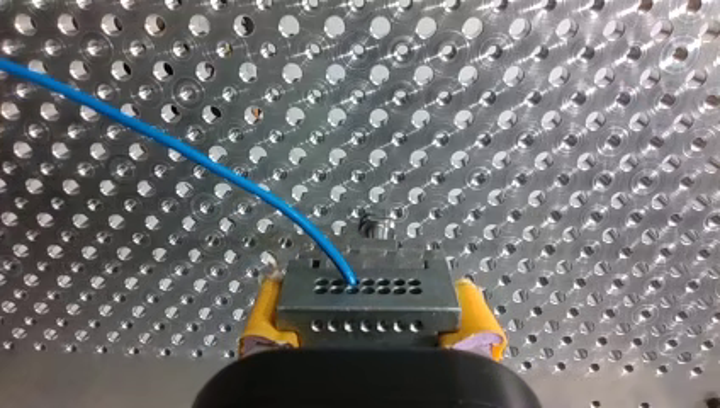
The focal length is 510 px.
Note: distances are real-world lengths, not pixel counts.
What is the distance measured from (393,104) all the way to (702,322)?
0.698 ft

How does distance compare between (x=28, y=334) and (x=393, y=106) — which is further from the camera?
(x=28, y=334)

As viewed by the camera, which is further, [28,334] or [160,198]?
[28,334]

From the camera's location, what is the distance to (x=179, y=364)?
32.3 centimetres

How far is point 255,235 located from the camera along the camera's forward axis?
0.907 feet

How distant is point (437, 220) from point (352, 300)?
15.1 cm

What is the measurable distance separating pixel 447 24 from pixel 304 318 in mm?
156

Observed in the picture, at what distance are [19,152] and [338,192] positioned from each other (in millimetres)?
164

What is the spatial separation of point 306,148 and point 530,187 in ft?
0.37

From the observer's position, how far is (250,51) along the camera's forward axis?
0.23m

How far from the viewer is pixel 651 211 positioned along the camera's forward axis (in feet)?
0.84

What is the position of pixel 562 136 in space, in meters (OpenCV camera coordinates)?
(0.095, -0.038, 0.242)

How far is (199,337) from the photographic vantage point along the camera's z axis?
1.022 ft

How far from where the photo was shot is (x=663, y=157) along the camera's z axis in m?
0.24

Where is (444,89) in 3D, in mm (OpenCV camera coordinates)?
(38, -59, 235)

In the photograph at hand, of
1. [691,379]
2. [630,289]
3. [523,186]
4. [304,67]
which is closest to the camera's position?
[304,67]

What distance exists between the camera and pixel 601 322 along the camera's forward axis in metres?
0.29

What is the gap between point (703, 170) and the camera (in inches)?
9.69

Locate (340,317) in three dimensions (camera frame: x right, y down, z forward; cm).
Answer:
(-0.5, 2.3, 12.1)

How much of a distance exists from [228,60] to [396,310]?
16.3 centimetres

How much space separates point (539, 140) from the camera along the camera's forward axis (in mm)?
244

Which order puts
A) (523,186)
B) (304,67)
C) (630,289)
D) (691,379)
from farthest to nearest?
(691,379) > (630,289) > (523,186) > (304,67)

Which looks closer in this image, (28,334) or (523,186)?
(523,186)
